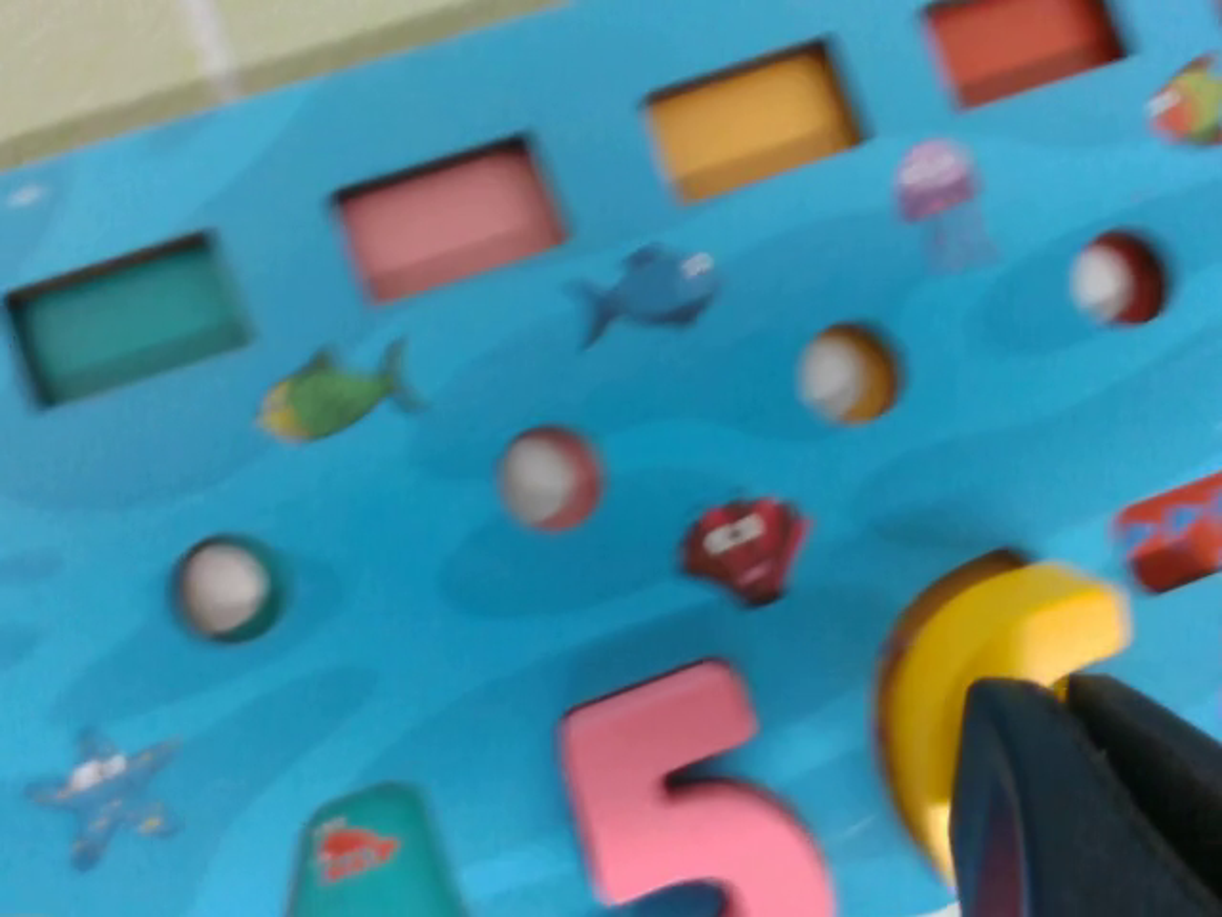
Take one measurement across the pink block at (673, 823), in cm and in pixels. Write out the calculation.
True span ~ 2.2 cm
Endpoints: (586, 856), (760, 791)
Apparent span = sqrt((760 - 586)**2 + (856 - 791)**2) = 186 px
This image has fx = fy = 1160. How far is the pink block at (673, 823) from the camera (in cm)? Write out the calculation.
Distance from the camera = focal length * true span / apparent span = 1160 * 2.2 / 186 = 13.7 cm
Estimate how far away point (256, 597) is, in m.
0.13
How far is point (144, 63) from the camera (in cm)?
13.9
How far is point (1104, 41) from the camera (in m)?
0.15
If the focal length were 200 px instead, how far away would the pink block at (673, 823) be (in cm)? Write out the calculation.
Distance from the camera = focal length * true span / apparent span = 200 * 2.2 / 186 = 2.4 cm
